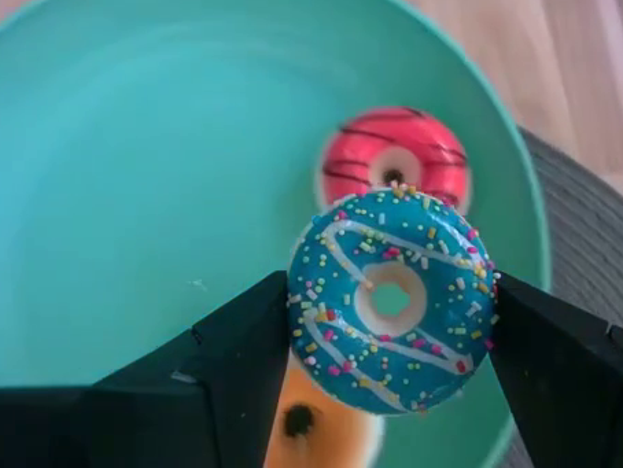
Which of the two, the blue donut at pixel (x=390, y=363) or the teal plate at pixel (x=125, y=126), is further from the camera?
the teal plate

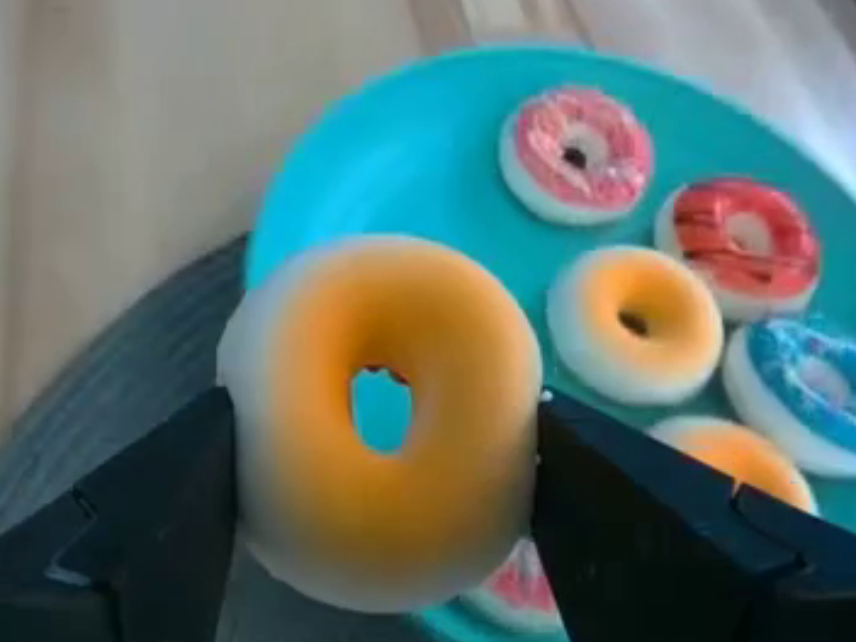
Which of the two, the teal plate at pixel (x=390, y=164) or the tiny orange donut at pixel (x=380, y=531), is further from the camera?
the teal plate

